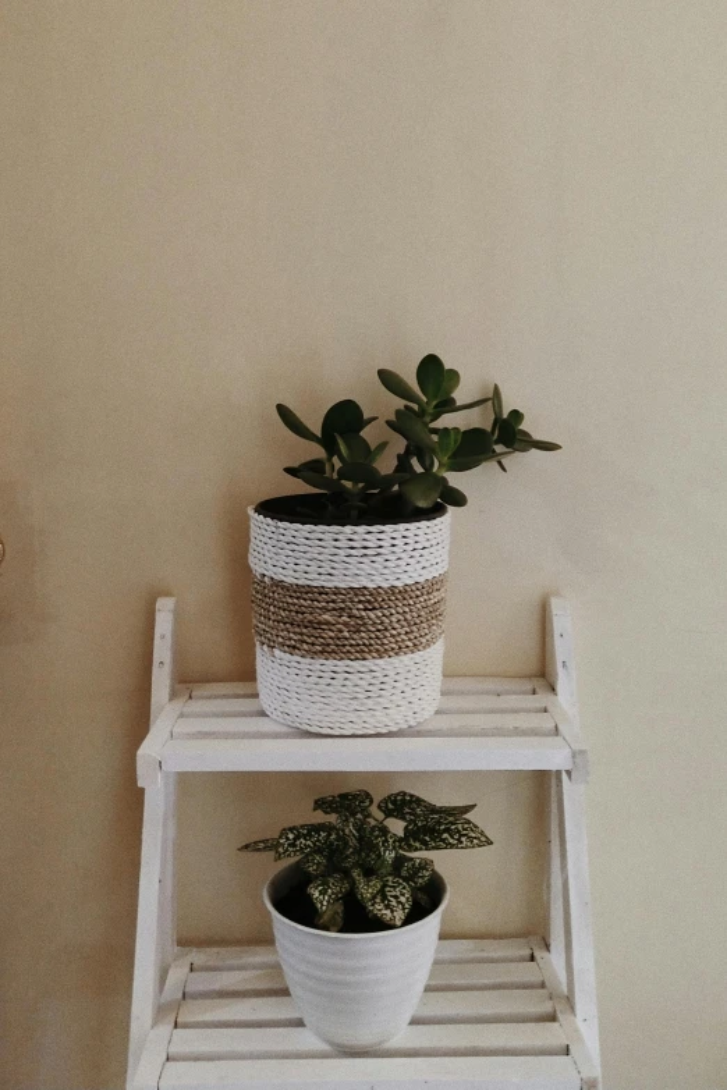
The longest measurement of the shelf upper tier @ (426, 745) is around 35 centimeters.
The range from the camera to the shelf upper tier @ (426, 745) is 113 centimeters.
The woven basket planter @ (350, 620) has a width of 16 centimeters.
From where the picture was taken, the woven basket planter @ (350, 620) is about 112 centimeters away.
